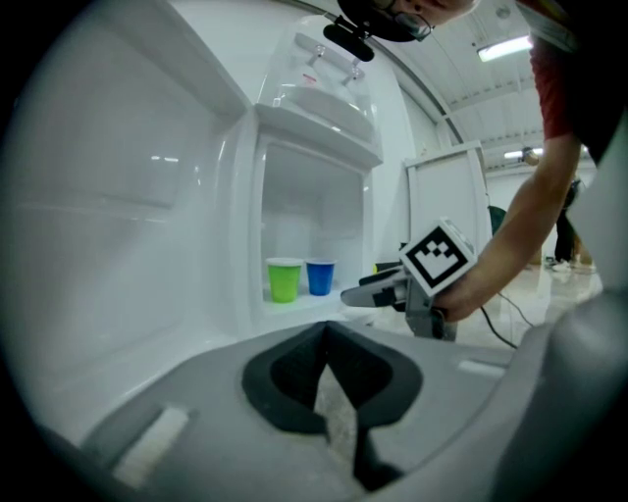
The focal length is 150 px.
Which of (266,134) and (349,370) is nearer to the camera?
(349,370)

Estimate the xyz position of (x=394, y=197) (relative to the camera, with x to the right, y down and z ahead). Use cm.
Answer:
(44.2, -29.7, 77.9)

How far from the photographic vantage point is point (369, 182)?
351mm

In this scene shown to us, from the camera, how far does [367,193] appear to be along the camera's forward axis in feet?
1.146

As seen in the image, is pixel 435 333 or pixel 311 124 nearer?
pixel 435 333

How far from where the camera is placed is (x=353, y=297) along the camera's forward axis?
0.217 m

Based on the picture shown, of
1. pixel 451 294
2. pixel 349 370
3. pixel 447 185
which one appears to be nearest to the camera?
pixel 349 370

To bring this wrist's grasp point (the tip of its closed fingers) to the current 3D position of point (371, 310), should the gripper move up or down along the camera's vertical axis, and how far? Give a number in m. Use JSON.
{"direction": "down", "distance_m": 0.091}

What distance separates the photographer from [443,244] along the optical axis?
0.131 meters

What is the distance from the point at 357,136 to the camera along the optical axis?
0.259 meters

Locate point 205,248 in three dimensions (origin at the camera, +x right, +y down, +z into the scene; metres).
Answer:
(-0.125, 0.000, 0.140)

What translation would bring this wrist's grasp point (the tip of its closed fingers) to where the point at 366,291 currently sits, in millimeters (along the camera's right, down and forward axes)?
(61, 9, 93)

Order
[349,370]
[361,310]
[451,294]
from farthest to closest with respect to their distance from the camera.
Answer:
[361,310] > [451,294] > [349,370]

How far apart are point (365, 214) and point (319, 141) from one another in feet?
0.629

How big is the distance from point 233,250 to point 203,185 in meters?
0.083

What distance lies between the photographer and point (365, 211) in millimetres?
344

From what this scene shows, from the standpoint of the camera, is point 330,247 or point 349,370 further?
point 330,247

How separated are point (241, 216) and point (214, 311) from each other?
0.393ft

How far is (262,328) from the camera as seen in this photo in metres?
0.211

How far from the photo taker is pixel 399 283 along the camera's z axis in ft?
0.572

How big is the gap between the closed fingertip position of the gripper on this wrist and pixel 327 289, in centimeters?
21.4

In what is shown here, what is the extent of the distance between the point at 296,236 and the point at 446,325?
0.386 meters

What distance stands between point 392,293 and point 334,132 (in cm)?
28.7

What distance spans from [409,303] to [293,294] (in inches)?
7.84

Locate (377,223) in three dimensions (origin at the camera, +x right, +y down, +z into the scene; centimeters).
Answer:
(28.9, -12.6, 69.6)

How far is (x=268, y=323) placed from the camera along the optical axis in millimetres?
218

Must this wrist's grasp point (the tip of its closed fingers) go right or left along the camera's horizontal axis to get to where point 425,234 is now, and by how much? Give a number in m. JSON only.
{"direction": "right", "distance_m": 0.111}
